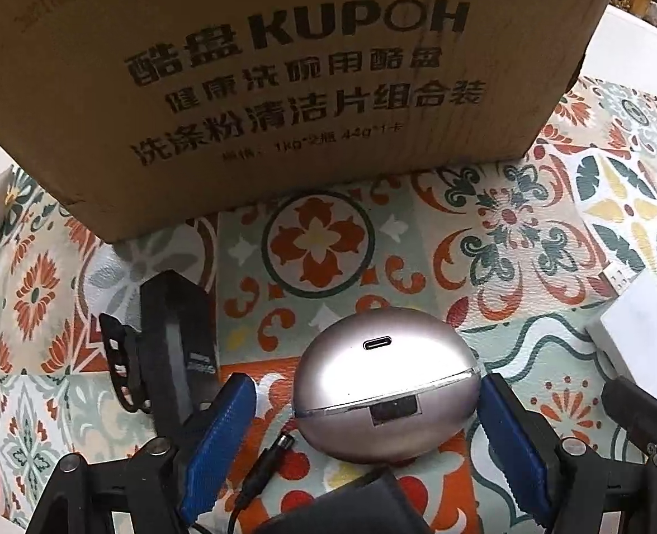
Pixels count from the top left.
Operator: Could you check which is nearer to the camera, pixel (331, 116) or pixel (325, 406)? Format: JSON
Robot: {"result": "pixel (325, 406)"}
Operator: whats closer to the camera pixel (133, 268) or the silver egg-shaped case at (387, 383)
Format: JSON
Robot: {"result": "silver egg-shaped case at (387, 383)"}
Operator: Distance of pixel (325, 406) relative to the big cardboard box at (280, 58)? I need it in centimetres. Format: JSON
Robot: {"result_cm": 10.5}
